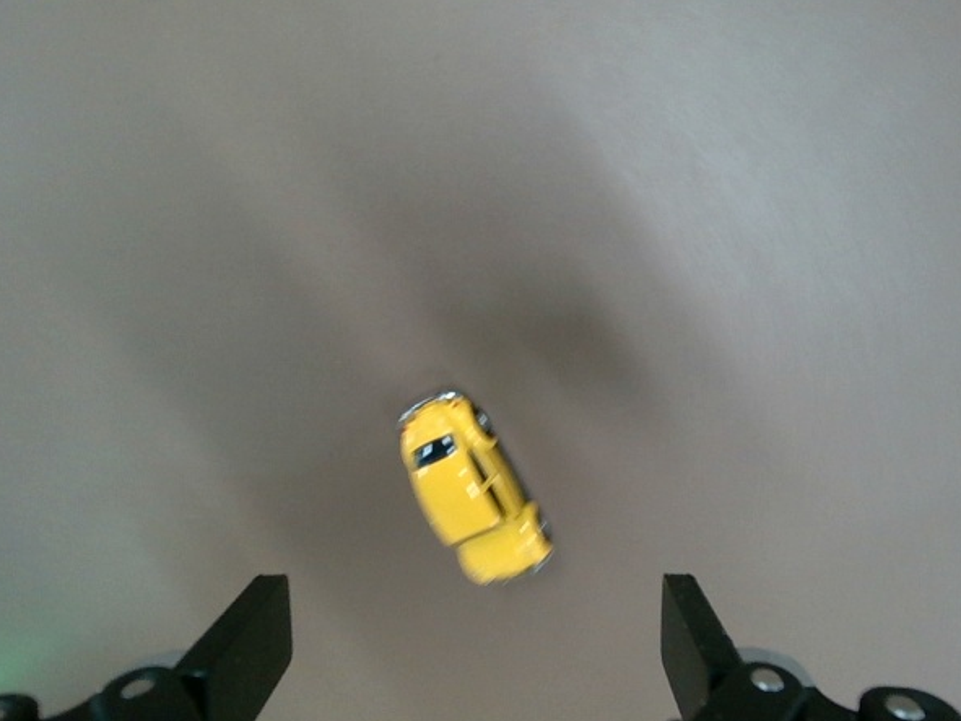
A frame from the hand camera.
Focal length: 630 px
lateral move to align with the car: left 1 centimeter
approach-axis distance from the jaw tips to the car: 15 centimeters
